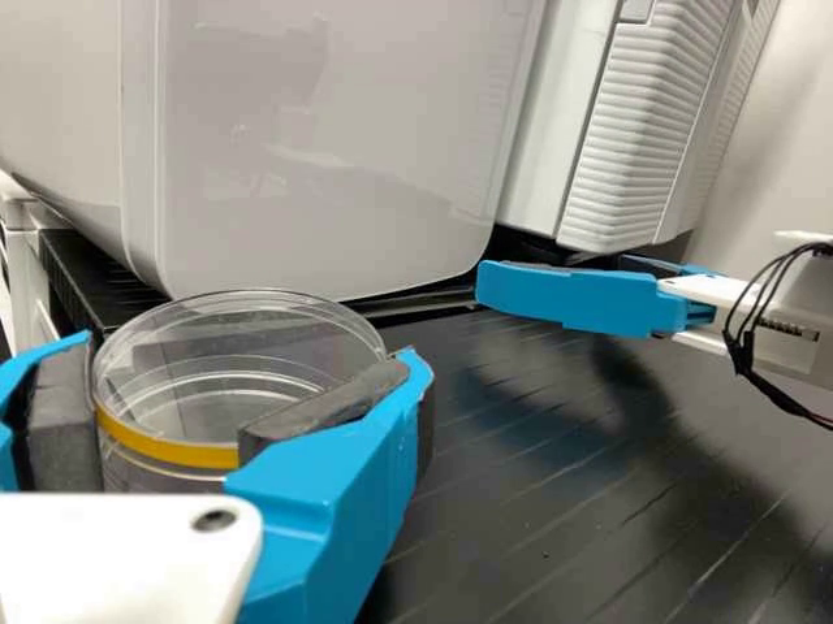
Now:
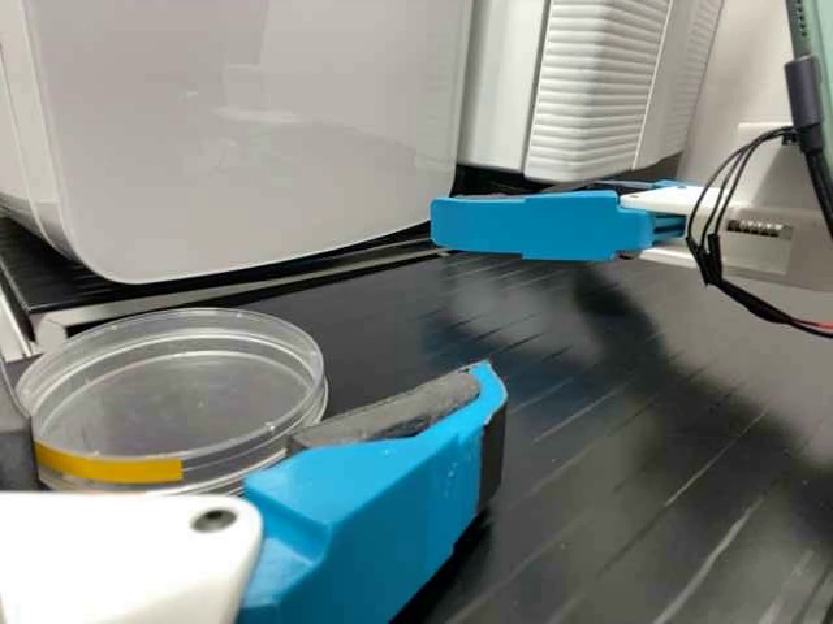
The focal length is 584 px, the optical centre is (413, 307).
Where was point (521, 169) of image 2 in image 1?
[553, 235]
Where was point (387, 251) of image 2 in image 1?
[422, 300]
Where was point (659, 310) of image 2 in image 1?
[679, 386]
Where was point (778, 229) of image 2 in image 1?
[801, 329]
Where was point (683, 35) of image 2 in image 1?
[710, 126]
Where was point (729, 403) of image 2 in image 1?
[749, 487]
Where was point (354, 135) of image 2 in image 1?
[409, 192]
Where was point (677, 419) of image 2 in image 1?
[704, 498]
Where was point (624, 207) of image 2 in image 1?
[662, 292]
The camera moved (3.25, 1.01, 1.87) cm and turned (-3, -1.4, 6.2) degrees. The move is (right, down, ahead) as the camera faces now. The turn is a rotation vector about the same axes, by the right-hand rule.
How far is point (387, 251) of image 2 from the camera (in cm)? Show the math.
Match in image 1: (422, 300)
Lens distortion: small
With the camera's turn undone = (422, 300) rotated by (3, 1.4, -6.2) degrees = (434, 268)
Disparity in x = 434 − 387 = 47 px
Pixels from centre = 434 − 413 = 21 px
Depth = (focal length × move right − pixels from centre × move ahead) ÷ disparity = (584 × 3.25 − 21 × 1.87) ÷ 47 = (1898 − 39.27) ÷ 47 = 1858.73 ÷ 47 = 39.5 cm
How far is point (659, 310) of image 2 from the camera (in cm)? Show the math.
Match in image 1: (679, 386)
Lens distortion: small
With the camera's turn undone = (679, 386) rotated by (3, 1.4, -6.2) degrees = (701, 326)
Disparity in x = 701 − 659 = 42 px
Pixels from centre = 701 − 413 = 288 px
Depth = (focal length × move right − pixels from centre × move ahead) ÷ disparity = (584 × 3.25 − 288 × 1.87) ÷ 42 = (1898 − 538.56) ÷ 42 = 1359.44 ÷ 42 = 32.4 cm
